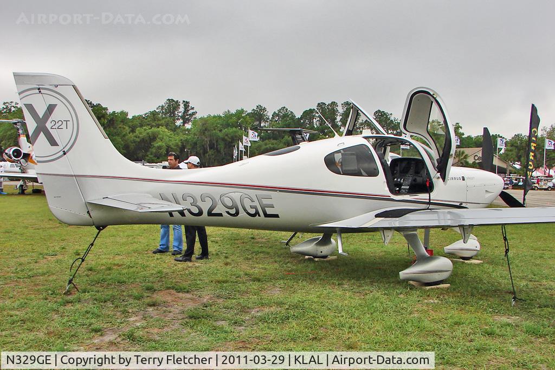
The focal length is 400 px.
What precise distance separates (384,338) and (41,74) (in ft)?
17.1

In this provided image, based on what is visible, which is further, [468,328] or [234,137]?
[234,137]

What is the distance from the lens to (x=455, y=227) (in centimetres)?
592

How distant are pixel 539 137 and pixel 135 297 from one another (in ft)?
301

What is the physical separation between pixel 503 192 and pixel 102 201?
276 inches

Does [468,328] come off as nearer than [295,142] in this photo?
Yes

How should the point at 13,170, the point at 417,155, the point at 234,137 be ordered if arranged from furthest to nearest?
the point at 234,137, the point at 13,170, the point at 417,155

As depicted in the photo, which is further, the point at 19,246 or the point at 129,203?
the point at 19,246

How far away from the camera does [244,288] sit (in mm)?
5793

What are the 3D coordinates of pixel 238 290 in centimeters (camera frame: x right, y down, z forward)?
(-55, 149, 571)

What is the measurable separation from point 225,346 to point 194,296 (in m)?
1.78

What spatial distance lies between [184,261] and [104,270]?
1370 mm

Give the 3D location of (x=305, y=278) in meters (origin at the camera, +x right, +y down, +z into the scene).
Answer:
(0.44, 1.49, 6.40)

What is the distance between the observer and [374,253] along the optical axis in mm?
8430

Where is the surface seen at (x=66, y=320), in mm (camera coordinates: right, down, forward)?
(-2278, 1472, 4359)

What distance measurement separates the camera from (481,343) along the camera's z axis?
12.7ft

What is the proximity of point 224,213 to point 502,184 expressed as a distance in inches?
201

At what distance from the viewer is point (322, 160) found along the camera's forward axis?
6191mm

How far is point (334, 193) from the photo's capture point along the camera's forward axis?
617 centimetres

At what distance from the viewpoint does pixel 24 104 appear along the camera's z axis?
5160 millimetres

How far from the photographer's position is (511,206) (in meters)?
7.16

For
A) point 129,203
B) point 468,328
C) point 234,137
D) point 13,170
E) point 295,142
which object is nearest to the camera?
point 468,328

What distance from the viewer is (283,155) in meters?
6.32
